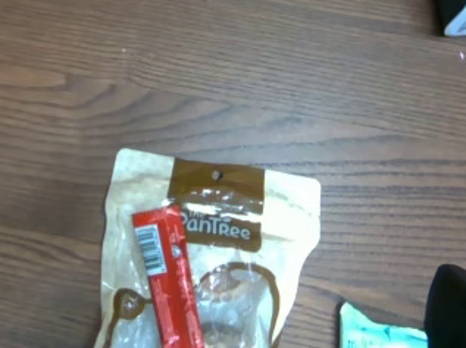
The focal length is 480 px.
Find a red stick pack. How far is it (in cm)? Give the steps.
Location: (159, 225)
Endpoints: (155, 302), (195, 294)
Apparent size = sqrt((195 - 155)^2 + (302 - 294)^2) = 41 px
True size: about 2.7 cm
Depth = focal length * true size / apparent size = 480 * 2.7 / 41 = 31.6 cm
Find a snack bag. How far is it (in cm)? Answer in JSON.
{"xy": [250, 207], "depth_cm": 34.2}
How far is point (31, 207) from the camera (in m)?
0.357
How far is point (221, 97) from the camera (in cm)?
37.5
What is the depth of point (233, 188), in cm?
34.7
